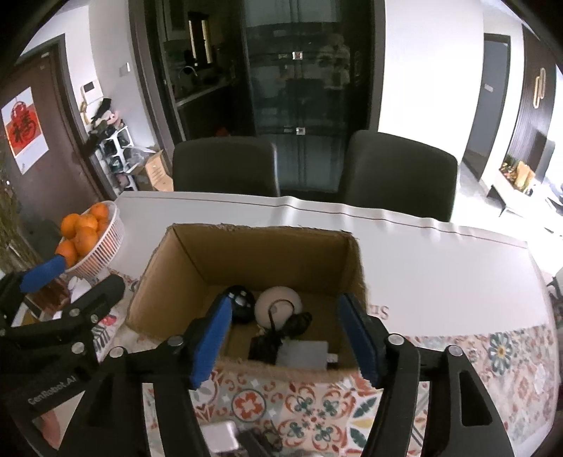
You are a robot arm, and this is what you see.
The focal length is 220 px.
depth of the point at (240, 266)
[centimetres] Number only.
30.2

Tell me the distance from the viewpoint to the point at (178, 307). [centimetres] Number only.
27.3

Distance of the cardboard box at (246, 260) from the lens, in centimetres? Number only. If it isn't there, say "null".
29.0

